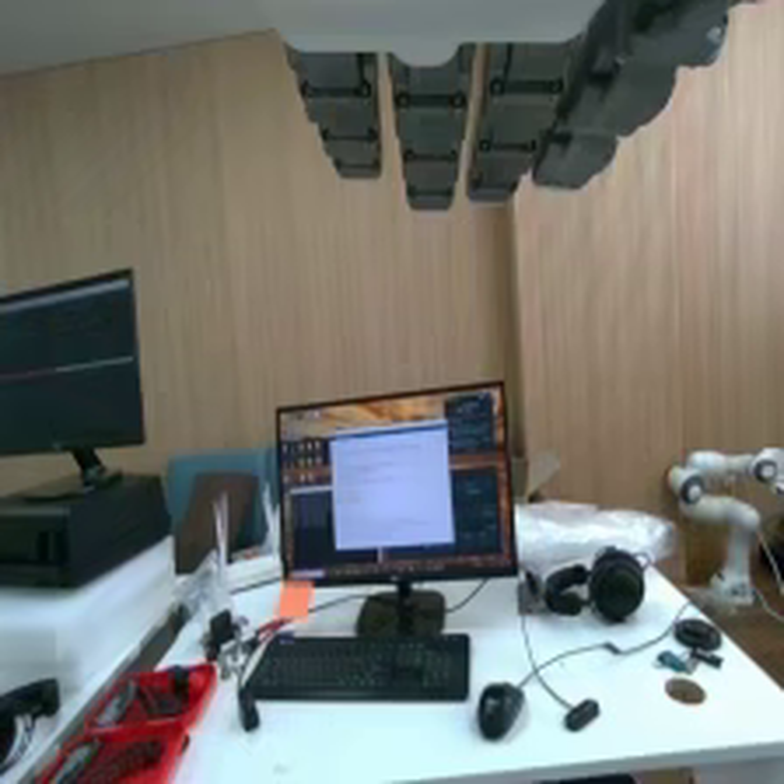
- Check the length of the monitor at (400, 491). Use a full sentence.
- In real life, the monitor at (400, 491) is about 52 cm long.
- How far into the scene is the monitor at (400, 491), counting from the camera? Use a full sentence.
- The scene depth at the monitor at (400, 491) is 107 cm.
